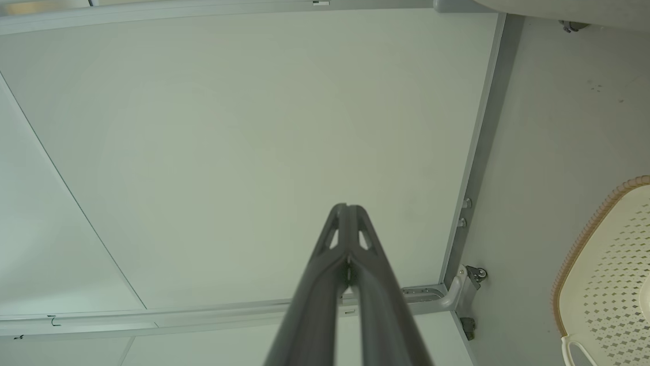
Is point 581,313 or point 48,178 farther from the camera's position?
point 48,178

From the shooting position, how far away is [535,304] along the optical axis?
0.660 m

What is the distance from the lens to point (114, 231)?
0.907 meters

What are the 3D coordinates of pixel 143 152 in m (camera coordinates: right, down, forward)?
(-0.488, -0.082, 0.776)

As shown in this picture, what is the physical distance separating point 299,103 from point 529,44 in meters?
0.563

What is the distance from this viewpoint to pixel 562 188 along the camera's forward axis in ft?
1.850

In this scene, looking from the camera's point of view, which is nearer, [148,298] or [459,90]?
[459,90]

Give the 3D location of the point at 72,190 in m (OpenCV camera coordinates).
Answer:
(-0.727, 0.022, 0.826)

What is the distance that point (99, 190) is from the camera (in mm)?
829

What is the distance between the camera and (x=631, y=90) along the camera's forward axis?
411 mm

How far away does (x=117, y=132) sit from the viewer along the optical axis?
2.449 ft

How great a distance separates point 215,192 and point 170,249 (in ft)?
0.956

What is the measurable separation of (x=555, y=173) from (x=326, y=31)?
59.6 centimetres

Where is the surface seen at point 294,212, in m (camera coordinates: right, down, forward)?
(-0.095, 0.094, 0.894)

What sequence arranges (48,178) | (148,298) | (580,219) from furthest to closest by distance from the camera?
(148,298), (48,178), (580,219)

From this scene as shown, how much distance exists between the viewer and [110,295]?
1.053 metres

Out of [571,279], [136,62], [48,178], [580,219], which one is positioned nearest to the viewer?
[571,279]

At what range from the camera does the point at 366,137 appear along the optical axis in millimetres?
775

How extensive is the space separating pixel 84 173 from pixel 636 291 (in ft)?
4.056

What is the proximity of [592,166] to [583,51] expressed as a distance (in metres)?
0.217

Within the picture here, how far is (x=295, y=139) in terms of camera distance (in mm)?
772

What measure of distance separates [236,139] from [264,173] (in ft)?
0.398

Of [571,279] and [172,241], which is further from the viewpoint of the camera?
[172,241]
